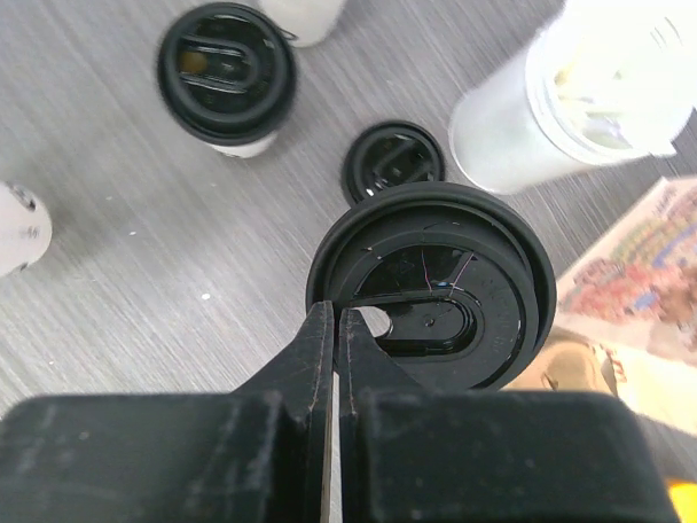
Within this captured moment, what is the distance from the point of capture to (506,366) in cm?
15.3

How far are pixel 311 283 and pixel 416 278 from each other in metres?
0.04

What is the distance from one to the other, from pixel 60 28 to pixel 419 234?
387 mm

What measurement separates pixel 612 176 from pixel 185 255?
42.0 centimetres

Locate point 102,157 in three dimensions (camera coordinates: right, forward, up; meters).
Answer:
(-0.205, 0.369, 0.086)

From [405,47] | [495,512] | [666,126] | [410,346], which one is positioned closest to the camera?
[495,512]

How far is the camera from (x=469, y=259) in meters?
0.14

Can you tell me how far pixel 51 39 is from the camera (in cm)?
36.2

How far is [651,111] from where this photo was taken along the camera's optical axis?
0.31 meters

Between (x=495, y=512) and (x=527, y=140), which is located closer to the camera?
(x=495, y=512)

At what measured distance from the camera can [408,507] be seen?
0.097 feet

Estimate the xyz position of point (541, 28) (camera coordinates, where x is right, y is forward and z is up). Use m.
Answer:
(0.188, 0.436, 0.227)

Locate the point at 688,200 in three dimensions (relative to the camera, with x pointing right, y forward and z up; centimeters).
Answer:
(31.3, 41.2, 5.7)

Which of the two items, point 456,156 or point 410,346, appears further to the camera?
point 456,156

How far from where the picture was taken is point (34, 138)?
1.182 feet

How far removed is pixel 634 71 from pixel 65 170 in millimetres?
446

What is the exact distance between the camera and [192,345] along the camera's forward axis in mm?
383

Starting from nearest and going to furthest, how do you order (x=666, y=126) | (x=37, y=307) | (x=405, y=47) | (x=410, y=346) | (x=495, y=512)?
(x=495, y=512) → (x=410, y=346) → (x=666, y=126) → (x=37, y=307) → (x=405, y=47)

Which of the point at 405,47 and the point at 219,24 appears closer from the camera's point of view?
the point at 219,24

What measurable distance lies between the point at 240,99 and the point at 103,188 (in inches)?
6.83

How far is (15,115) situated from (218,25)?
213 mm

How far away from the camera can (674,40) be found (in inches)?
11.64

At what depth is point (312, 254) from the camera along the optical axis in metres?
0.40
